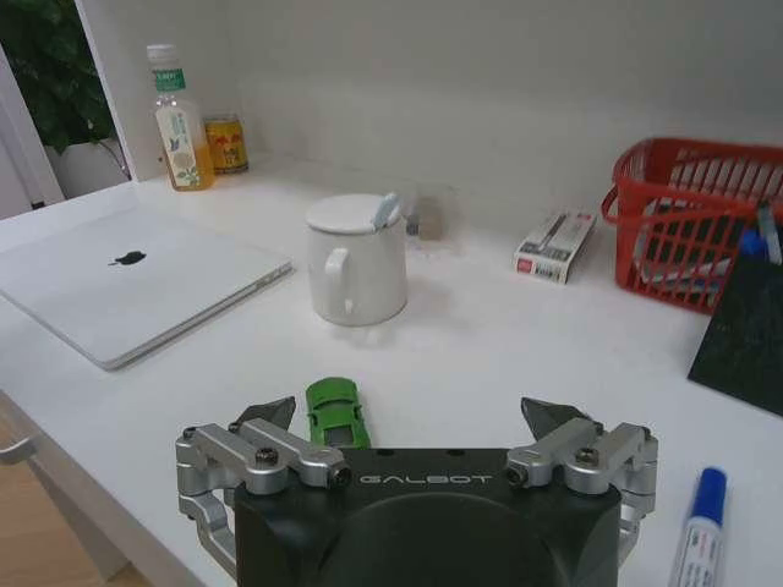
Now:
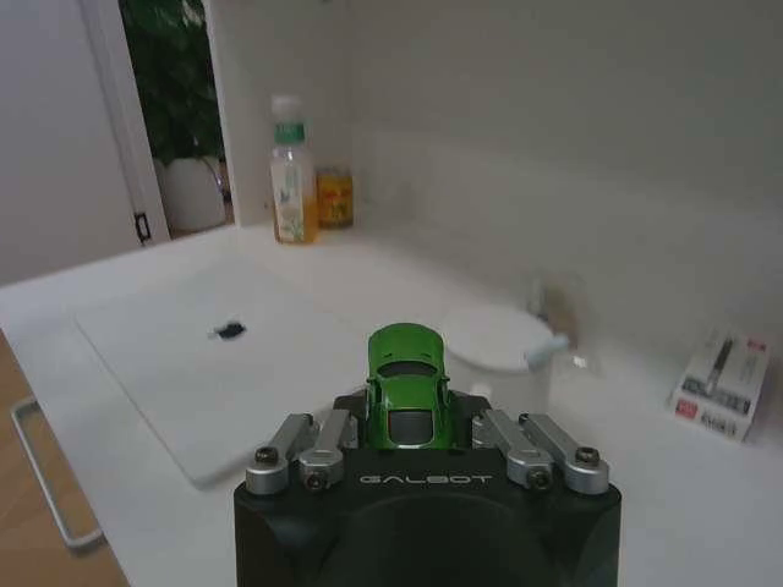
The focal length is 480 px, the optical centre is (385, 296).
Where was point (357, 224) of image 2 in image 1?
[253, 168]
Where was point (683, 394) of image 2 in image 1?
[520, 254]
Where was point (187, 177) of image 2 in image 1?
[85, 162]
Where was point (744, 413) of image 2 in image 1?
[565, 260]
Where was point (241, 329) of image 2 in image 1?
[142, 256]
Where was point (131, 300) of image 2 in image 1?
[30, 248]
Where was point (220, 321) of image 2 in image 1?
[122, 253]
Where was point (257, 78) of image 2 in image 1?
[130, 30]
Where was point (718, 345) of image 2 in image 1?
[554, 219]
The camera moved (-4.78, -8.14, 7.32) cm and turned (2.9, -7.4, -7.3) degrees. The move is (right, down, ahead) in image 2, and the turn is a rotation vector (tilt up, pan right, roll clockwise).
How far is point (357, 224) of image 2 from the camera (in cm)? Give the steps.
In image 1: (253, 168)
Lens distortion: small
With the camera's turn undone = (253, 168) rotated by (-2.9, 7.4, 7.3) degrees = (334, 185)
Shift in y = 185 − 224 = -39 px
Pixels from centre = 185 − 296 = -111 px
Depth = (focal length × move down − pixels from centre × move ahead) ÷ shift = (480 × (-8.14) − (-111) × 7.32) ÷ (-39) = (-3907.2 − (-812.52)) ÷ (-39) = -3094.68 ÷ (-39) = 79.4 cm
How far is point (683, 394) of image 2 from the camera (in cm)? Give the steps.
In image 1: (520, 254)
Lens distortion: small
With the camera's turn undone = (520, 254) rotated by (-2.9, 7.4, 7.3) degrees = (592, 299)
Shift in y = 299 − 394 = -95 px
Pixels from centre = 299 − 296 = 3 px
Depth = (focal length × move down − pixels from centre × move ahead) ÷ shift = (480 × (-8.14) − 3 × 7.32) ÷ (-95) = (-3907.2 − 21.96) ÷ (-95) = -3929.16 ÷ (-95) = 41.4 cm
